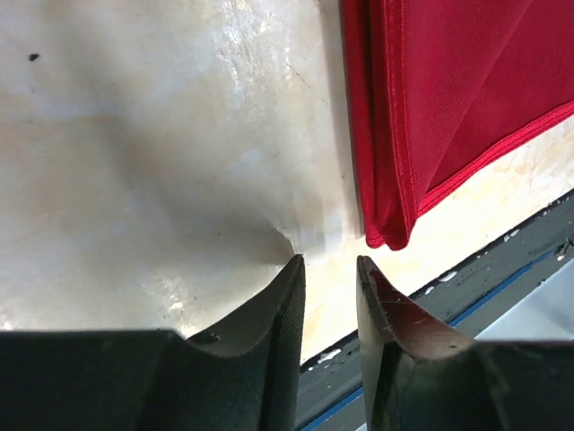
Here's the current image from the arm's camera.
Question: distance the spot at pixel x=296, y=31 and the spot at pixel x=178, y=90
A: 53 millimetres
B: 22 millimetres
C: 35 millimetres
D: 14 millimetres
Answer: C

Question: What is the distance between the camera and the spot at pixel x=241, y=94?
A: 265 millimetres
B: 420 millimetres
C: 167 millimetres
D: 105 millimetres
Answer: D

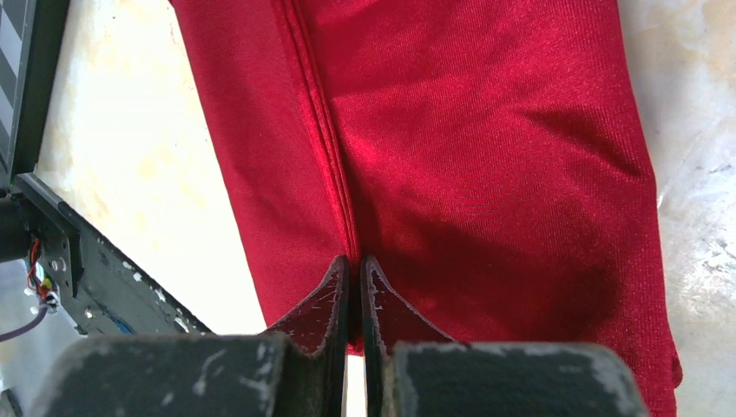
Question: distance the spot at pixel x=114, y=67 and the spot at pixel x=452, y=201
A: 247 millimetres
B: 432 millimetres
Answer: A

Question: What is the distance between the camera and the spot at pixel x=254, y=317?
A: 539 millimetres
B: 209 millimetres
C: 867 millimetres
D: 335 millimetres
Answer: B

